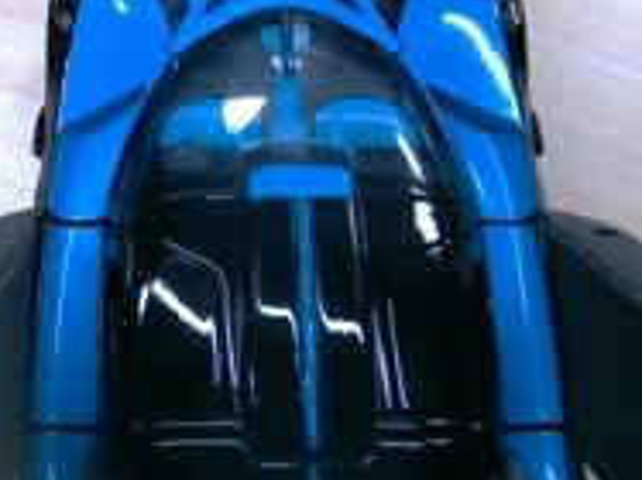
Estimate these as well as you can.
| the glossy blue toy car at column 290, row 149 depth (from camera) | 8.2 centimeters |
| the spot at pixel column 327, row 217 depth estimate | 8.0 centimeters |
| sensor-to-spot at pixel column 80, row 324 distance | 7.8 centimeters |
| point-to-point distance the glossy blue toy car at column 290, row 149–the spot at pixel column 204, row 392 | 2.8 centimeters |
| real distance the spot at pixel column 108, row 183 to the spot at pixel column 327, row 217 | 2.5 centimeters |
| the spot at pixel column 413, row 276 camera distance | 8.2 centimeters |
